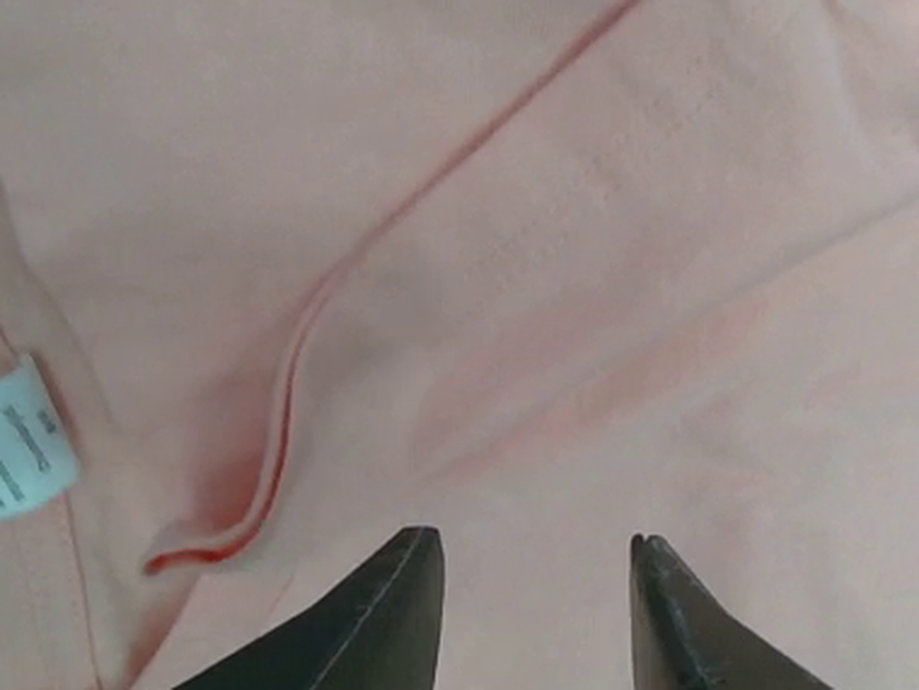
Q: is the robot's hand on the left or right of the pink cloth @ 857,228 in this shot?
Options: left | right
A: left
Q: Hey, if I nudge the gripper 4.6 cm forward, are the fingertips going to end up past the pink cloth @ 857,228?
Options: No | Yes
A: No
